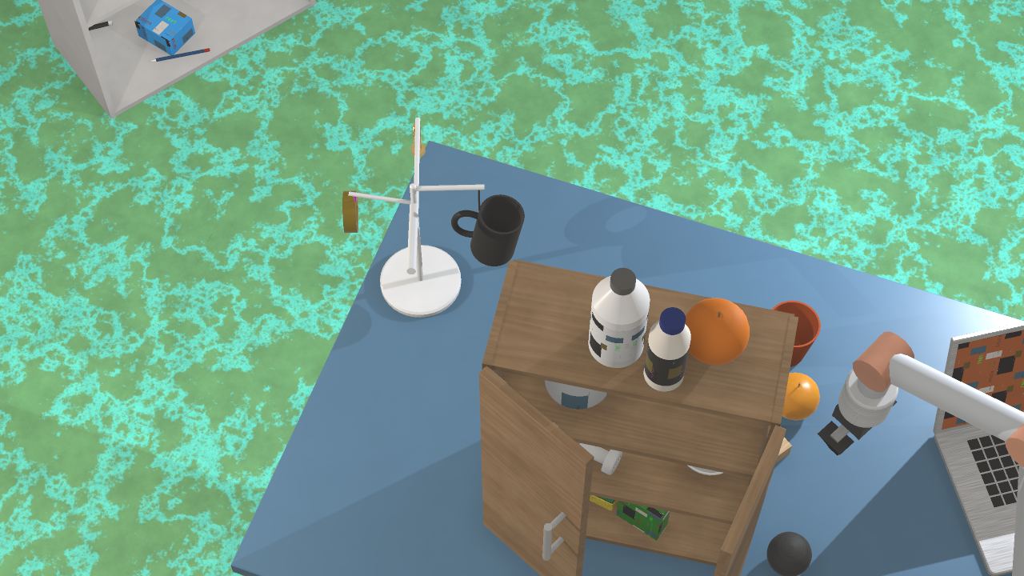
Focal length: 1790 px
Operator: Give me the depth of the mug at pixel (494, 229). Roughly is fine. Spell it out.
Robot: Two hundred seventy-four centimetres
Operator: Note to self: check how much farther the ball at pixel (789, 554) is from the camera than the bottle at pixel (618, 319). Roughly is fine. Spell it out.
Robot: Forty-three centimetres
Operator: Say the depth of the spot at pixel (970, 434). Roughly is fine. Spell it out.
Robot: Two hundred sixty-nine centimetres
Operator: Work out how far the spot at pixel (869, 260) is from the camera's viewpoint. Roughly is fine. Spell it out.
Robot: Three hundred sixty-three centimetres
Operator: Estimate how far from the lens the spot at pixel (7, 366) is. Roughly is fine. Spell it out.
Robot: Three hundred fifty-one centimetres
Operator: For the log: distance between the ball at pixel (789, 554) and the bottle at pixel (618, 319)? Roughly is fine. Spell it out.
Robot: Sixty-one centimetres
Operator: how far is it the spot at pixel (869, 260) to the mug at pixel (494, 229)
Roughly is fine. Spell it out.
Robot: One hundred sixteen centimetres
